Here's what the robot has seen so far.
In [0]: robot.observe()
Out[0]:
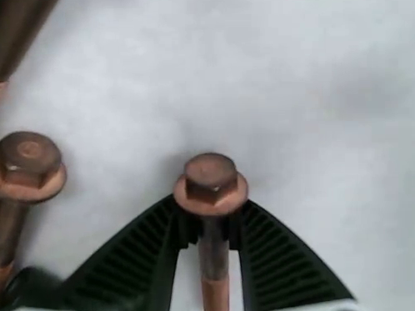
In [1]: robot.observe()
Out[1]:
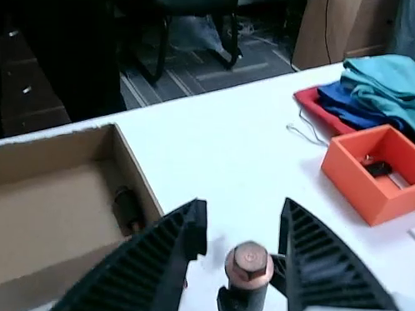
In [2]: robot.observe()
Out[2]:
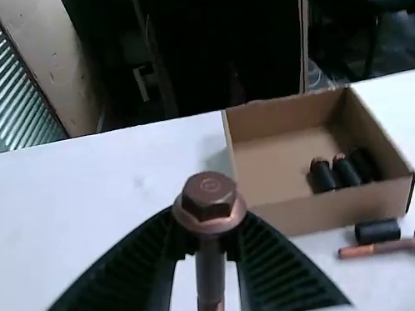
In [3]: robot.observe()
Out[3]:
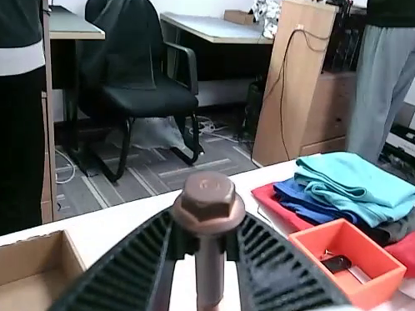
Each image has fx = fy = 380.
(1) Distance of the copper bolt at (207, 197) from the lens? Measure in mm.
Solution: It's 117 mm away.
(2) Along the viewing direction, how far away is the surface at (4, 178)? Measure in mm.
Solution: About 866 mm from the camera.
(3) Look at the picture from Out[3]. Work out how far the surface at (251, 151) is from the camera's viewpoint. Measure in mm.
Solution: Its depth is about 2321 mm.
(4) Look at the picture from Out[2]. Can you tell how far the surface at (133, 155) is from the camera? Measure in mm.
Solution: Roughly 491 mm from the viewpoint.
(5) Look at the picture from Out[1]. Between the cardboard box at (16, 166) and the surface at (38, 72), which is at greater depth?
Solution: The surface at (38, 72) is farther.
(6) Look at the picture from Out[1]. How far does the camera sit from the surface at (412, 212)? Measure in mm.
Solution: The surface at (412, 212) sits about 446 mm away.
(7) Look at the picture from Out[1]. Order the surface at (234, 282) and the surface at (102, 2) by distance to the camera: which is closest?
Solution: It's the surface at (234, 282).
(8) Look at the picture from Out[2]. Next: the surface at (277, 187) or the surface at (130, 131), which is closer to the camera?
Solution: The surface at (277, 187) is nearer.
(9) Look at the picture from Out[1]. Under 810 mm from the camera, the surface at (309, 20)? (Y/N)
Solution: N
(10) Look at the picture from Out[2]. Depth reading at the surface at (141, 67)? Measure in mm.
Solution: Looks like 1903 mm.
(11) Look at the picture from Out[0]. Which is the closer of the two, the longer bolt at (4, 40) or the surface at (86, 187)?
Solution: Should be the longer bolt at (4, 40).
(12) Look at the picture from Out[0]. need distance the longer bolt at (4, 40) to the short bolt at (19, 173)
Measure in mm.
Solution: About 34 mm, straight-line.
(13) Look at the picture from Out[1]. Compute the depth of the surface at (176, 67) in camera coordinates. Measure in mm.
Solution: It's roughly 1930 mm from the lens.
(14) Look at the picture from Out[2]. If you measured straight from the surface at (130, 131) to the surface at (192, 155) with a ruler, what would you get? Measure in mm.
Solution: Estimated: 118 mm.
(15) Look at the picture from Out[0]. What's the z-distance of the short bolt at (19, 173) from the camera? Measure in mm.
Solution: Approximately 102 mm.
